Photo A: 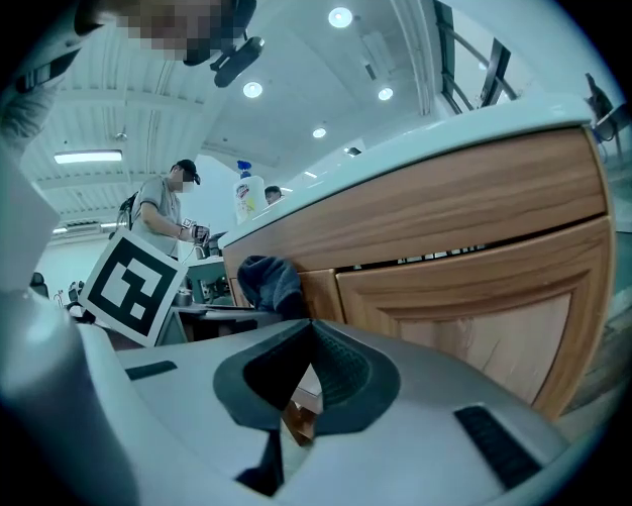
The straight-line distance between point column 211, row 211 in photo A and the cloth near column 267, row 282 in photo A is 380.0 centimetres.
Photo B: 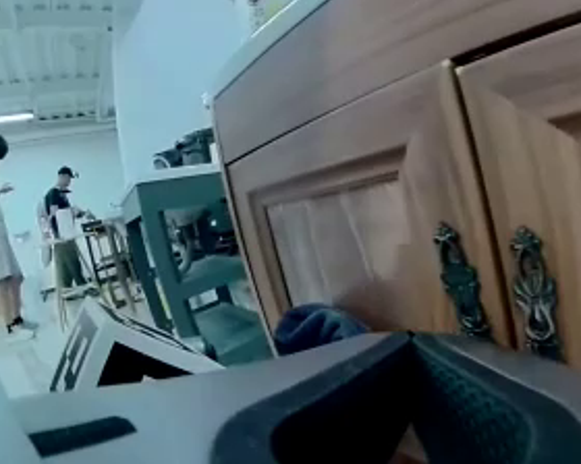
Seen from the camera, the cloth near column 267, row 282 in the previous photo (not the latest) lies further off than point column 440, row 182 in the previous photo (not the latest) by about 9.8 centimetres.
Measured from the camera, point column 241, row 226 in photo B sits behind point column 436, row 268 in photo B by 20.0 centimetres.
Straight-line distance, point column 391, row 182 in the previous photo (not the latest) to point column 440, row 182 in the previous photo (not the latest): 3.9 centimetres.
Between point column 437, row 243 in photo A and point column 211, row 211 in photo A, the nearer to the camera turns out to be point column 437, row 243 in photo A.
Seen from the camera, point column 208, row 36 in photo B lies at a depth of 360.4 centimetres.
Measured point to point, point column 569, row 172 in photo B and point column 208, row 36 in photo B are 437.2 centimetres apart.
